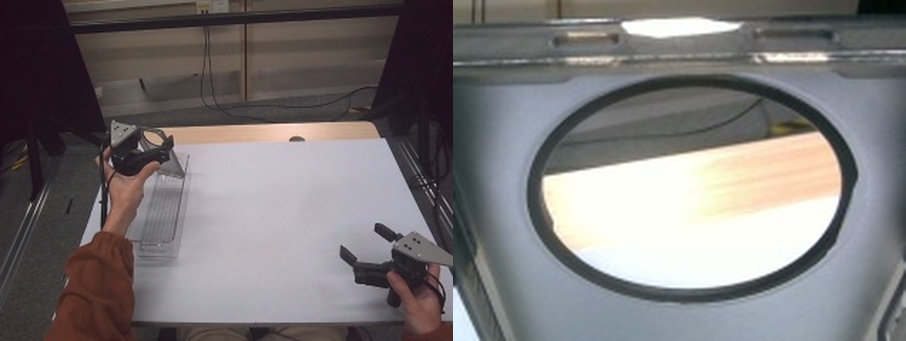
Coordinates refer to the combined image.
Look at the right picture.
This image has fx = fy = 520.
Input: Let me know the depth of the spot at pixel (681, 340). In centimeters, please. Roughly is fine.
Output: 9
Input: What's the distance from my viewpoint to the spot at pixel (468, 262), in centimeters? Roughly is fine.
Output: 8
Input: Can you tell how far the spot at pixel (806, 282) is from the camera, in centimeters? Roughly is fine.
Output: 8
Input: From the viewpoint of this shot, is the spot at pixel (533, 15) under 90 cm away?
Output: No
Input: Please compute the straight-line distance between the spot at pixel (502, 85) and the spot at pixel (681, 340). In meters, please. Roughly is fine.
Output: 0.06
